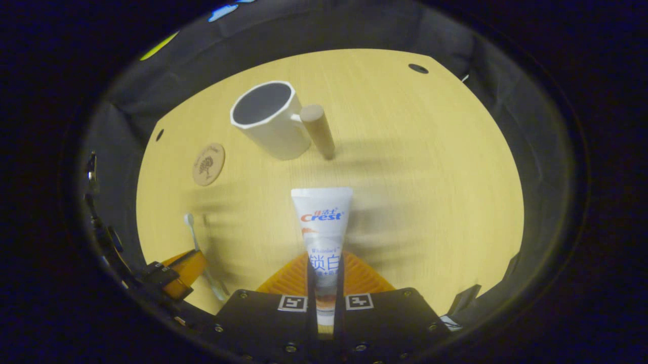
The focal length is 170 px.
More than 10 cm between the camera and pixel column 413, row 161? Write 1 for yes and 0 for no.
1

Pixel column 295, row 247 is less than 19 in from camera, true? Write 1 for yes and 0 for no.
1

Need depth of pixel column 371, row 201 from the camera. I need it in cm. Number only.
21

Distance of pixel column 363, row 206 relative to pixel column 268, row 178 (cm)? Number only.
15

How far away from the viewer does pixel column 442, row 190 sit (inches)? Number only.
8

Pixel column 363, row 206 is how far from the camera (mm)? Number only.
211

